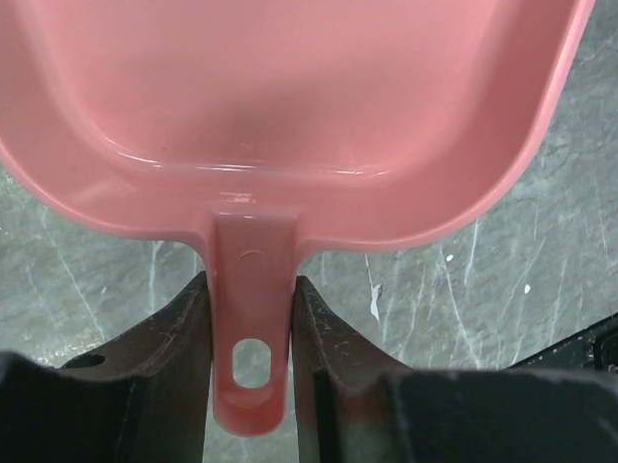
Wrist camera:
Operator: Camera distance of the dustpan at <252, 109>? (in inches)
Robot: 5.1 in
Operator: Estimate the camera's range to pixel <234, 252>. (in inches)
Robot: 4.9 in
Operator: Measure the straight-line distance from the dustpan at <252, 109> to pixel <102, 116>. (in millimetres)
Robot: 46 mm
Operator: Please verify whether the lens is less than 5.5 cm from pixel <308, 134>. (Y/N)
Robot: N
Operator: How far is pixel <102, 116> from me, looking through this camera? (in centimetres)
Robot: 12.8 cm
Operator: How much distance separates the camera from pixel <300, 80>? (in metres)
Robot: 0.126 m
